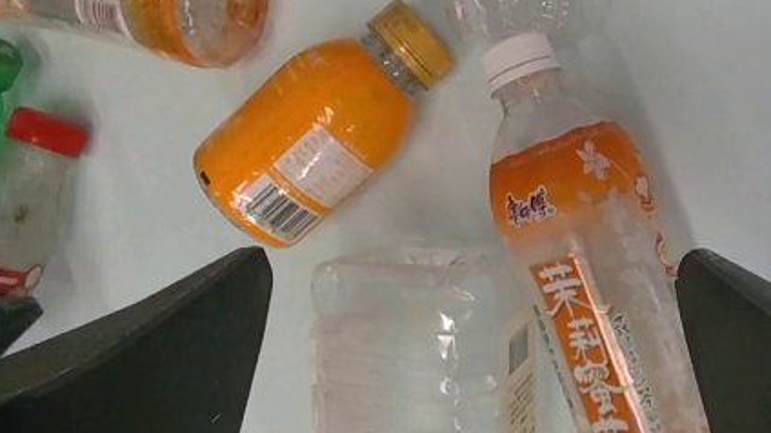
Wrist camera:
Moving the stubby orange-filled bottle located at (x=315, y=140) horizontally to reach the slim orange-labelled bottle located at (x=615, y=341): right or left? Right
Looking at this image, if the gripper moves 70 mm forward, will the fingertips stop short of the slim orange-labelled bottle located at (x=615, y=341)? No
